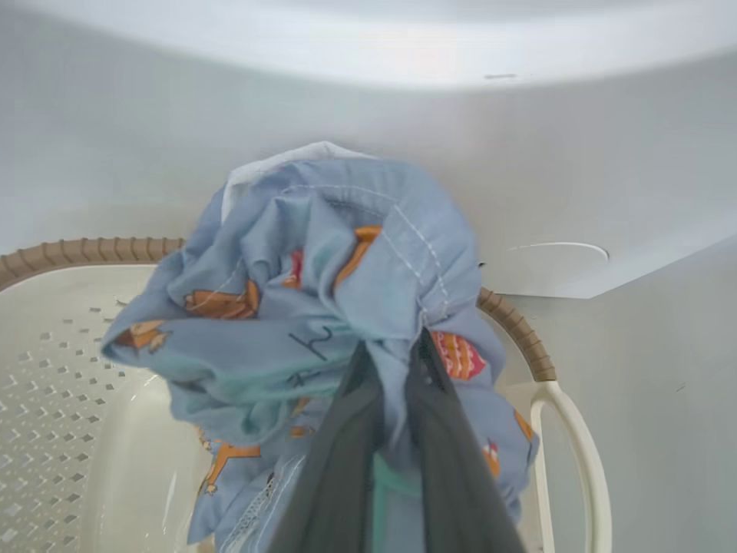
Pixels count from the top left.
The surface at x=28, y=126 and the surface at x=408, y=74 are 5.4 inches apart.
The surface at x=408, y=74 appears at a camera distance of 4.8 inches.
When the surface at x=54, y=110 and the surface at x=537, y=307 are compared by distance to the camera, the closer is the surface at x=54, y=110.
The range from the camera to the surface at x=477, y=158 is 6.6 inches.
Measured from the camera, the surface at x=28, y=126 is 5.5 inches away.
